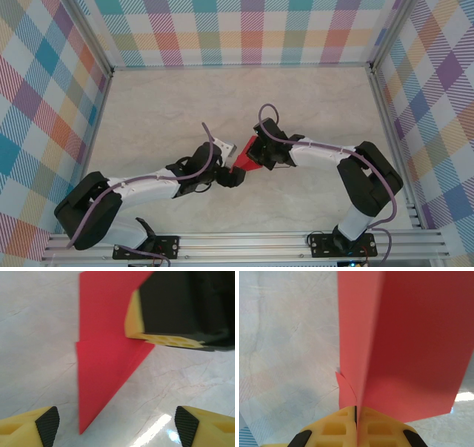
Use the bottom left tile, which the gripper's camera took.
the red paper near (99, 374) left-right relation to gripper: left
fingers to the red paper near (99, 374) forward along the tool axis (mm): 66
